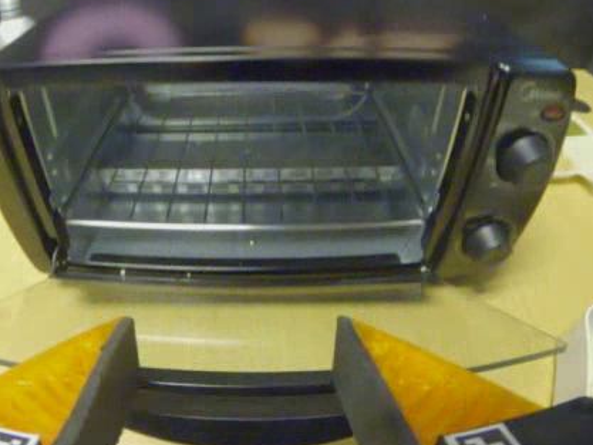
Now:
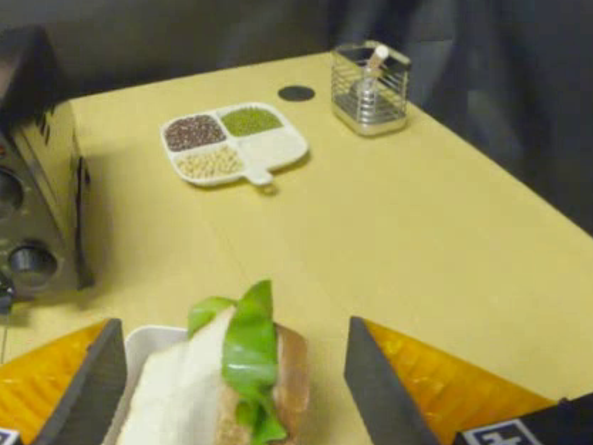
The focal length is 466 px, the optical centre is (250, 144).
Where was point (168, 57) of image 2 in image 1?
hidden
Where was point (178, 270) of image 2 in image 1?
[561, 260]
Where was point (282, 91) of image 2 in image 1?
hidden
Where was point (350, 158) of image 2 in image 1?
out of view
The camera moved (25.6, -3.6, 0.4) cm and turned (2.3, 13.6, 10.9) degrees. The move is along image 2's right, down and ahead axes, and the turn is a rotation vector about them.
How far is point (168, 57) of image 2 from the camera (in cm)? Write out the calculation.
In image 1: hidden, so can't triangulate
Depth by eye ≈ 73.6 cm
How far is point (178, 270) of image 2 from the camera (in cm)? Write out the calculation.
In image 1: (561, 260)
Lens distortion: too large to triangulate
Depth by eye ≈ 36.4 cm
